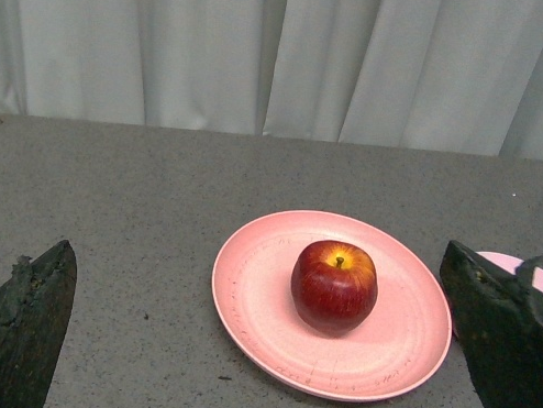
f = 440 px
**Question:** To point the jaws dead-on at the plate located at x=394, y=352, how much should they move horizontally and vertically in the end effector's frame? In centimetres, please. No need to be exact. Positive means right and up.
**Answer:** 16, -27

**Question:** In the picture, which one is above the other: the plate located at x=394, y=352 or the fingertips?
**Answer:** the fingertips

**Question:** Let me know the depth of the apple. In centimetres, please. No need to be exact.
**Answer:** 38

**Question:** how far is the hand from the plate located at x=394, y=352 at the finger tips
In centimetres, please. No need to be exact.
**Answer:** 37

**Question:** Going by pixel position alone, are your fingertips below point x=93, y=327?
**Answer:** no

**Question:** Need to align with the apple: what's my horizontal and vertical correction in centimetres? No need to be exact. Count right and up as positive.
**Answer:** 9, -20

